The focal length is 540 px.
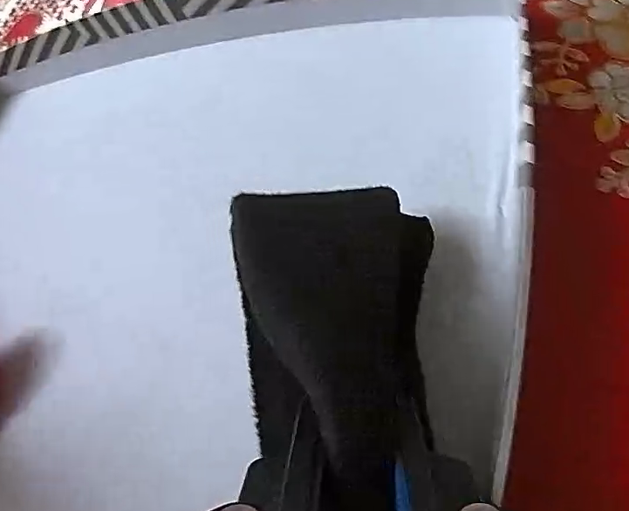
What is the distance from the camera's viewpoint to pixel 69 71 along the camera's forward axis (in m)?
0.271

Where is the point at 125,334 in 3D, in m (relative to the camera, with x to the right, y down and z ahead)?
(-0.067, 0.027, 0.181)

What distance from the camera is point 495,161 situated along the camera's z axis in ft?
0.516

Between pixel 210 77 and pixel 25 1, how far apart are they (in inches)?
8.88

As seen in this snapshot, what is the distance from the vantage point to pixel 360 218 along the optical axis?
12.9 cm

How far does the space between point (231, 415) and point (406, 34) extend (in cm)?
14.7

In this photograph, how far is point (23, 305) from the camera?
20.9 cm

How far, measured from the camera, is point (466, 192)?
0.515 feet

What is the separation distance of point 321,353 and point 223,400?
0.063 m

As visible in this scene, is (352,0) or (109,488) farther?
(352,0)

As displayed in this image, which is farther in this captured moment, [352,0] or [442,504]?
[352,0]

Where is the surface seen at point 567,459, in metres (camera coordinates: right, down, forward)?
(0.063, 0.051, 0.117)

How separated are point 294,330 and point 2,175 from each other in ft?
0.778

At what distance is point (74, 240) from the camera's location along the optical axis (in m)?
0.213

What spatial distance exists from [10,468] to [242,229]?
14.3 cm

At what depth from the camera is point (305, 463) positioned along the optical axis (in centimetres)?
9.0

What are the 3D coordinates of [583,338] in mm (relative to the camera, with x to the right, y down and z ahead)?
(71, 22, 129)

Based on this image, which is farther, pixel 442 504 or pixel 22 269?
pixel 22 269

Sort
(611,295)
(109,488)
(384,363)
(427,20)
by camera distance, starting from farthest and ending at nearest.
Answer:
(427,20) → (109,488) → (611,295) → (384,363)

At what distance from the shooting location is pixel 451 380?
0.135 metres

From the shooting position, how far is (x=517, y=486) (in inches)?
4.69

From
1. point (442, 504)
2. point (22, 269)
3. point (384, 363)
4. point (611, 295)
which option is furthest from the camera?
point (22, 269)

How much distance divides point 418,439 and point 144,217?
0.145m
